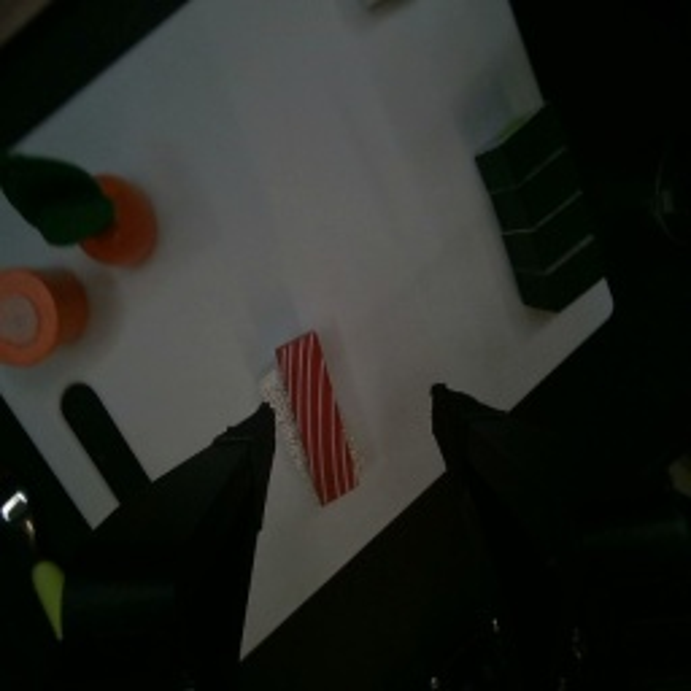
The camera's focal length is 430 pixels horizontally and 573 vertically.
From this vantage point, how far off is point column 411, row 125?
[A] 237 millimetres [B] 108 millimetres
A
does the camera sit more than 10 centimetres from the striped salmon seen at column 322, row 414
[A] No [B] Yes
B
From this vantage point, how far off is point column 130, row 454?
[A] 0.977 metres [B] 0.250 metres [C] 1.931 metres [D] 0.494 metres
B
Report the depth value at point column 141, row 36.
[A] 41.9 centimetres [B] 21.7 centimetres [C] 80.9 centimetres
B
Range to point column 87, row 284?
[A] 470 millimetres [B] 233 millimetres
B
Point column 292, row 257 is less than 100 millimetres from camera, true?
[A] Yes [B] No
B
